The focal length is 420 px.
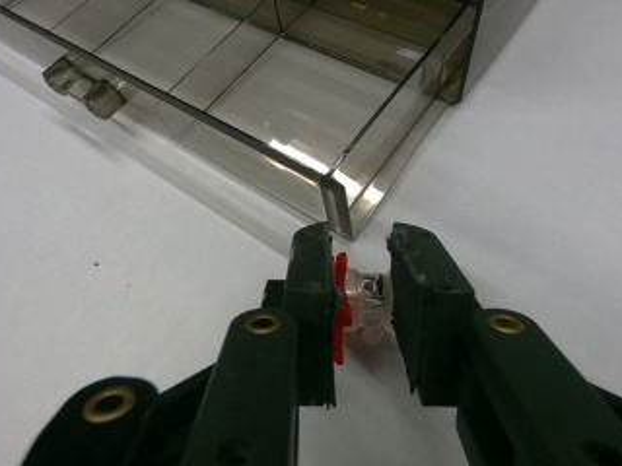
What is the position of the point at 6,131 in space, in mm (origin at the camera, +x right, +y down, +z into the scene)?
(-124, -42, 176)

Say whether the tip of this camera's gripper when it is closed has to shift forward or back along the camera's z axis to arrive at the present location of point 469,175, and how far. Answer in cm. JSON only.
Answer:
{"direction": "forward", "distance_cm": 2.4}

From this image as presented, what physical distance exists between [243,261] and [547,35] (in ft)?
0.483

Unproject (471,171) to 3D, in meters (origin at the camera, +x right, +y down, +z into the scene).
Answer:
(0.053, -0.020, 0.137)

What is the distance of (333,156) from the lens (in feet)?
0.480

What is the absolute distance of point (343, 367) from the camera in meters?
0.111

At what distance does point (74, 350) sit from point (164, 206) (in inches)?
2.04

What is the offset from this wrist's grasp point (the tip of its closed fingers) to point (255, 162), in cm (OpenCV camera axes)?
(-2.9, -2.7, 1.0)

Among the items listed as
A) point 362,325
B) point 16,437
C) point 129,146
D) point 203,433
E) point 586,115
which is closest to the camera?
point 203,433

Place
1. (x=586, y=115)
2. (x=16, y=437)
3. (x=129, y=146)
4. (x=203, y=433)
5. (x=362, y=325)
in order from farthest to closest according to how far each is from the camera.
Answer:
(x=129, y=146) → (x=586, y=115) → (x=16, y=437) → (x=362, y=325) → (x=203, y=433)

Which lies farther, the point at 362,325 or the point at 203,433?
the point at 362,325

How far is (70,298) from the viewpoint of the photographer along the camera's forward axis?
13.4cm

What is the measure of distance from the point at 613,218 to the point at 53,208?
184mm

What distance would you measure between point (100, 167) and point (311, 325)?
12.4 centimetres

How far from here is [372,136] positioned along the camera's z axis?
117mm

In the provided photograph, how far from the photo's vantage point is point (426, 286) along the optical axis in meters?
0.069

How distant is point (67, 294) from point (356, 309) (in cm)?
9.8

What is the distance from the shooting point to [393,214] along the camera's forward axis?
133 millimetres

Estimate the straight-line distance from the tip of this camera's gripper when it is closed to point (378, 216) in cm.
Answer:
2.6

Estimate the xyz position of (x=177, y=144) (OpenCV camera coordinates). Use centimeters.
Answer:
(-4.9, -3.3, 15.8)

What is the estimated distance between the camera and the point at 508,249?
0.122 metres

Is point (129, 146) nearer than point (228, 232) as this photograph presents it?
No

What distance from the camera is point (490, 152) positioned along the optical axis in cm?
14.0

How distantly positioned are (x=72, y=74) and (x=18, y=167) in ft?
0.138

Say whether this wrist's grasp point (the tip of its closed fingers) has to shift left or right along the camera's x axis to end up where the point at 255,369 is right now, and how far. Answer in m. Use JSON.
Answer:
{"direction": "left", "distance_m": 0.020}

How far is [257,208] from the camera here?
0.462ft

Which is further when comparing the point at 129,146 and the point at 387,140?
the point at 129,146
